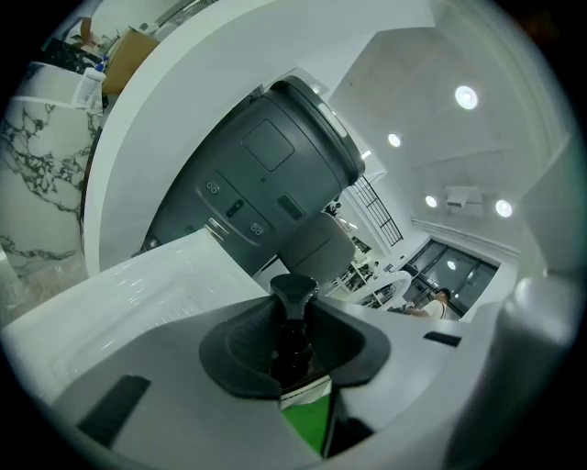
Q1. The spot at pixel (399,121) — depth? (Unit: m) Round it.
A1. approx. 3.00 m

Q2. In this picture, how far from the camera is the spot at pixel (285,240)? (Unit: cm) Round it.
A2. approx. 60 cm

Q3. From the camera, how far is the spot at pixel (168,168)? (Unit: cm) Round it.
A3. approx. 33 cm

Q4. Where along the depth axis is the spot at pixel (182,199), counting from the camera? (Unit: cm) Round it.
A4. approx. 46 cm

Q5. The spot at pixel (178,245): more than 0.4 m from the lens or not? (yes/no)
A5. no

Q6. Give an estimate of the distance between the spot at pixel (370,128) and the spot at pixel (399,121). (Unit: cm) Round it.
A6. approx. 124 cm

